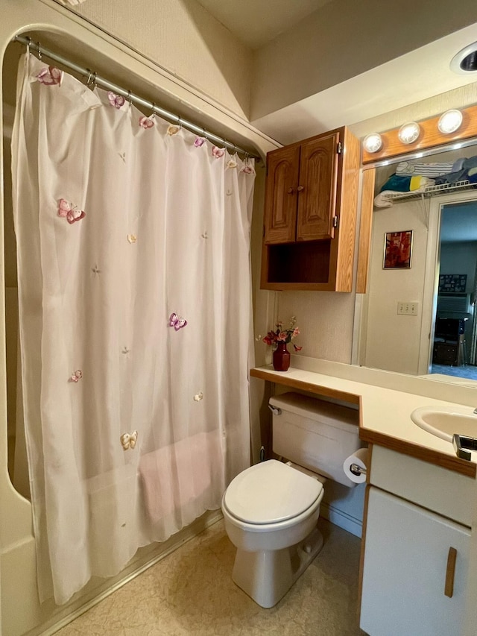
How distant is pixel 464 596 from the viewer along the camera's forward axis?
2.85 feet

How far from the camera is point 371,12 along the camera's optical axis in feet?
3.95

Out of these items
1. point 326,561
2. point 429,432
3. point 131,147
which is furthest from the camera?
point 326,561

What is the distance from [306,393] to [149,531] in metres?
1.07

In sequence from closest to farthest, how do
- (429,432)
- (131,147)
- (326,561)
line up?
1. (429,432)
2. (131,147)
3. (326,561)

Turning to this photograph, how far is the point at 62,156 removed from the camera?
1065 mm

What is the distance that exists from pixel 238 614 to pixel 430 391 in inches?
49.0

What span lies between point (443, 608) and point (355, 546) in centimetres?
80

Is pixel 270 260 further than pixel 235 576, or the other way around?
pixel 270 260

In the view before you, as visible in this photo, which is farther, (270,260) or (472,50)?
(270,260)

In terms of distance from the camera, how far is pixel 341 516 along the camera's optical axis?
1757mm

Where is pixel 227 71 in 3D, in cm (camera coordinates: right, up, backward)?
(-5, 117, -148)

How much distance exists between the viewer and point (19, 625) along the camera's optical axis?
3.55 ft

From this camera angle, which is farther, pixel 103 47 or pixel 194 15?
pixel 194 15

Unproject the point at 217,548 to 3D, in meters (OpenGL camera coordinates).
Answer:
(-0.11, -1.18, -1.59)

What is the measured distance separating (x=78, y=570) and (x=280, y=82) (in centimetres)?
223

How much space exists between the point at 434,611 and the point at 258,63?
2295 millimetres

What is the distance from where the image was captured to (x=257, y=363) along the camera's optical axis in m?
1.97

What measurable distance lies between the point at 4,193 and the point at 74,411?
0.82 meters

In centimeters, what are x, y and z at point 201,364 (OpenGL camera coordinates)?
(-18, -24, -156)

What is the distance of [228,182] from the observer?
1638 millimetres

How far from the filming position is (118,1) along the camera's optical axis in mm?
1104

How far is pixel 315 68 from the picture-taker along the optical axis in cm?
136
